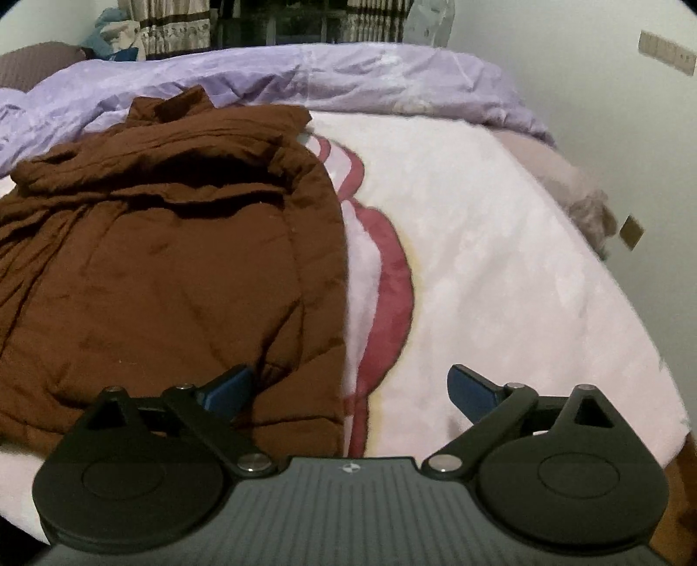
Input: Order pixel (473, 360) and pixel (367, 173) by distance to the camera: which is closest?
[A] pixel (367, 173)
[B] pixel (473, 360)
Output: [B] pixel (473, 360)
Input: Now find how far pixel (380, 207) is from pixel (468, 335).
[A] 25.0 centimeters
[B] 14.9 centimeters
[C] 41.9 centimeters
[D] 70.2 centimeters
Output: [B] 14.9 centimeters
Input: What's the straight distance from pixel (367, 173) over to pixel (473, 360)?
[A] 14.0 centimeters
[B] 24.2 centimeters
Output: [B] 24.2 centimeters
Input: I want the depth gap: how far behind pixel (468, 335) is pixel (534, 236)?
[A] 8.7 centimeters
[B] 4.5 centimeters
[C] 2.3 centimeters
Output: [A] 8.7 centimeters
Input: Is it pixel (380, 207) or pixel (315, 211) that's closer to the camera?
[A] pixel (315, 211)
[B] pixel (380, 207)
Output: [A] pixel (315, 211)
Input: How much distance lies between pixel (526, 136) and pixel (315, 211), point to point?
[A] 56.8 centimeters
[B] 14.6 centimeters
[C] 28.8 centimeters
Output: [A] 56.8 centimeters
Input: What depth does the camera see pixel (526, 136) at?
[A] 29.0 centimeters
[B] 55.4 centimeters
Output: [B] 55.4 centimeters
